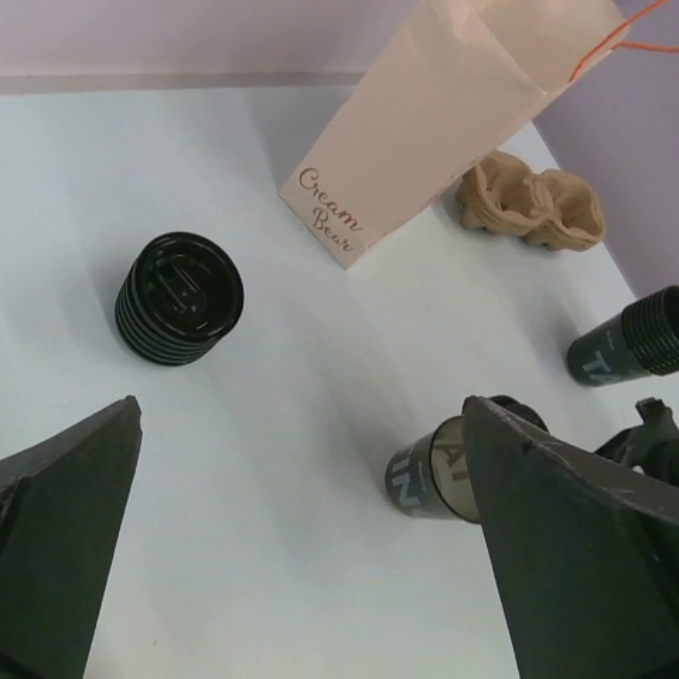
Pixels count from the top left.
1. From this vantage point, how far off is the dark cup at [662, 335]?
57.9 centimeters
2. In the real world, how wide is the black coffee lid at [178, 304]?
8.6 centimeters
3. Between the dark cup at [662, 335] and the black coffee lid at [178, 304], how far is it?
50.0 centimeters
